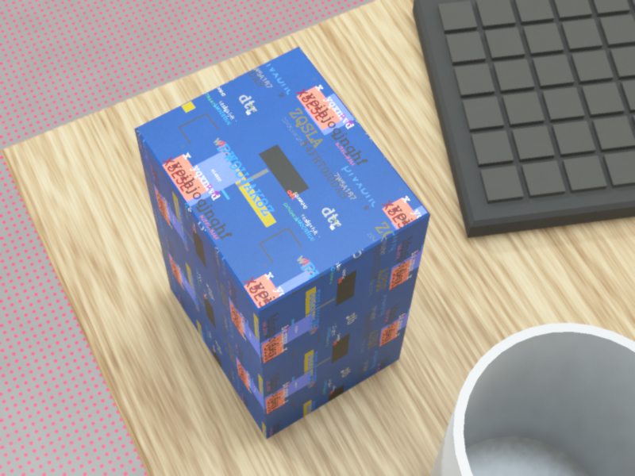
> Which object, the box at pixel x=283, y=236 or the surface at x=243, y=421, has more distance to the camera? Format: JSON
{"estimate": "surface at x=243, y=421"}
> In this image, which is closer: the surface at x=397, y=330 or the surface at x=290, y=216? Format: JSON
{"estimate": "surface at x=290, y=216"}
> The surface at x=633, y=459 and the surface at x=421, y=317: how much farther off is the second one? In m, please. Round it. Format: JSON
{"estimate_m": 0.08}
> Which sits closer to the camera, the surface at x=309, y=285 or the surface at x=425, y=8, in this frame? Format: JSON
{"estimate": "surface at x=309, y=285"}
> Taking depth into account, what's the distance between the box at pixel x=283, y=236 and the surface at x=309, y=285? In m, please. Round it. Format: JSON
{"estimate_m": 0.02}
